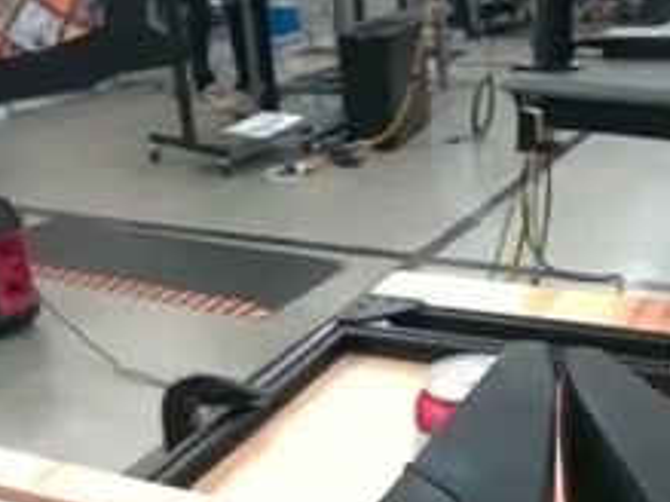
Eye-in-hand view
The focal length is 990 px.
**Question:** Estimate depth: the spot at pixel [377, 405].
**Answer:** 2.5 ft

**Question:** If I drew a straight line from the spot at pixel [414, 44] to the spot at pixel [668, 44], how long would it be?
**Answer:** 12.2 ft

**Question:** Which lies at the greater depth: the spot at pixel [668, 44] or the spot at pixel [429, 252]?
**Answer:** The spot at pixel [429, 252]

**Question:** What's the camera depth reading for the spot at pixel [292, 99]?
**Answer:** 17.5 ft

